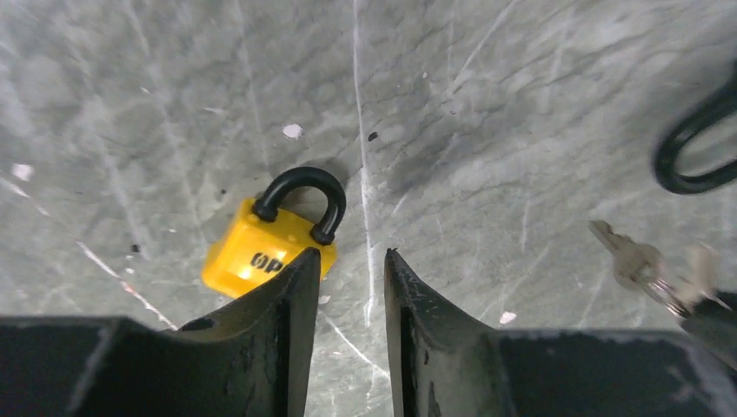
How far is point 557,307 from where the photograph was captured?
21.5cm

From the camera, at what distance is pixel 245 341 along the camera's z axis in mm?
60

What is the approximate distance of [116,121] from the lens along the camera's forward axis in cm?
14.3

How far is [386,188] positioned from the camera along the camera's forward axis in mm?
166

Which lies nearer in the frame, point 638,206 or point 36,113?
point 36,113

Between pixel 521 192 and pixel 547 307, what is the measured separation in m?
0.084

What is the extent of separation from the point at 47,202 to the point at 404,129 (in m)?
0.157

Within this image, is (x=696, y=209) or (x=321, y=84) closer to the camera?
(x=321, y=84)

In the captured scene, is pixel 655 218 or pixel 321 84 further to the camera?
pixel 655 218

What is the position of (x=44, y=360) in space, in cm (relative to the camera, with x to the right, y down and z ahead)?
(-2.8, 1.3, 3.2)

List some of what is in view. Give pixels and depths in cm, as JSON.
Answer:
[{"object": "curved black shackle", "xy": [335, 205], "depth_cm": 15.8}]

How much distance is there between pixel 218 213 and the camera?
0.168 meters

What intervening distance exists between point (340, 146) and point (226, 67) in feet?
0.167

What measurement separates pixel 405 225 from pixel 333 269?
4.4 centimetres

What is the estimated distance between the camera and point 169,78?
136 millimetres

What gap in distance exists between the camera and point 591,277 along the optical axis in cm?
20.4

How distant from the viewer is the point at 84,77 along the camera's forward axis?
134 mm

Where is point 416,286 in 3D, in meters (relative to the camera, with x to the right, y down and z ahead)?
(0.013, 0.021, 0.102)
